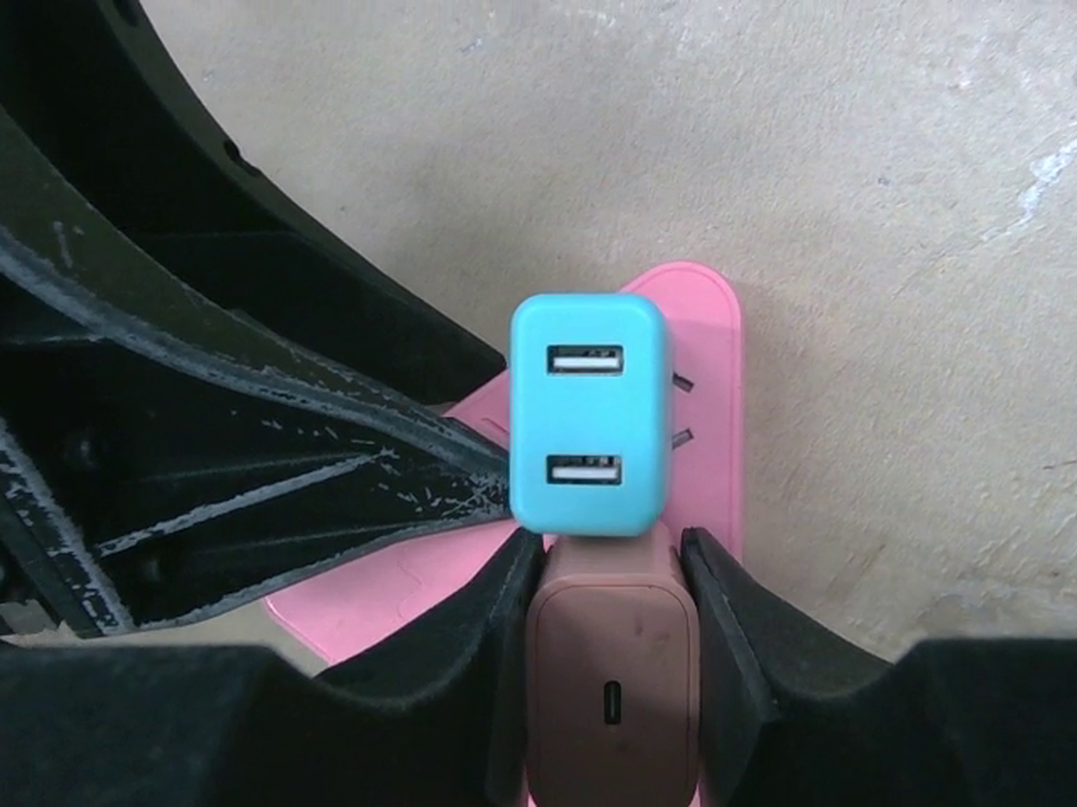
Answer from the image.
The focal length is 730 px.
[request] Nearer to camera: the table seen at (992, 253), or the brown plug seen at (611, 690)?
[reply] the brown plug
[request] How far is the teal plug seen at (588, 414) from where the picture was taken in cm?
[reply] approximately 11.9 cm
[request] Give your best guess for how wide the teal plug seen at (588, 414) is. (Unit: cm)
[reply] approximately 2.6 cm
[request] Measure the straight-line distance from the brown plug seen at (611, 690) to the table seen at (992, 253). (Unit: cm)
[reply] approximately 13.4 cm
